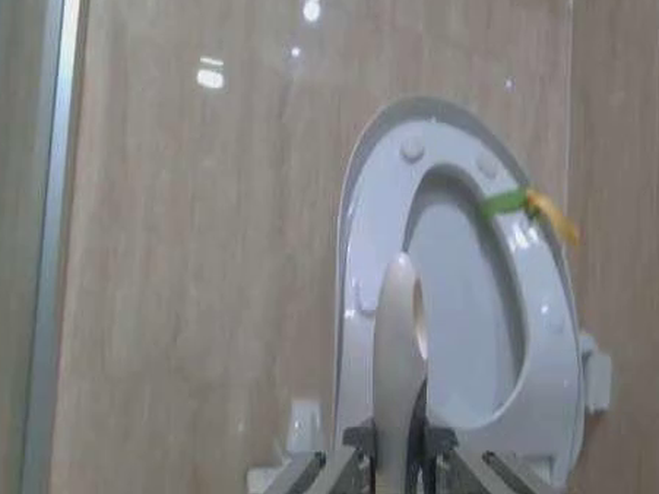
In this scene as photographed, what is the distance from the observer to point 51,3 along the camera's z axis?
2.826ft

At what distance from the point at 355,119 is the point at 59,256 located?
0.582m

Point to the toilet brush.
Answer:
(398,360)

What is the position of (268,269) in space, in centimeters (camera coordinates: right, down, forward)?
(-11.8, 3.5, 94.2)

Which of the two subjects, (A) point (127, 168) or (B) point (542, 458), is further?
(A) point (127, 168)

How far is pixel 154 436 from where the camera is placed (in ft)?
2.804

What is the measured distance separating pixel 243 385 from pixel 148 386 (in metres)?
0.162

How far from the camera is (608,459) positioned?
925 mm

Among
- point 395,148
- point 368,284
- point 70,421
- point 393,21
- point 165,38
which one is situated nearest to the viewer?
point 368,284

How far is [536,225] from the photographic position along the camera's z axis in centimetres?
73.8

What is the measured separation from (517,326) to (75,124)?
2.592 ft

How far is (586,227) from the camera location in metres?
1.068

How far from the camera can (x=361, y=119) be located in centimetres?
103.1

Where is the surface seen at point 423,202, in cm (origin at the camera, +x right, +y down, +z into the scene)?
(15.0, -5.3, 75.8)

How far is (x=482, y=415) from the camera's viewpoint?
682 mm

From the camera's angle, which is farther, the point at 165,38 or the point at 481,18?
the point at 481,18

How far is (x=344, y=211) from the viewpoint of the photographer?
2.243 feet

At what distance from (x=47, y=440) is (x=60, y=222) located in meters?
0.271
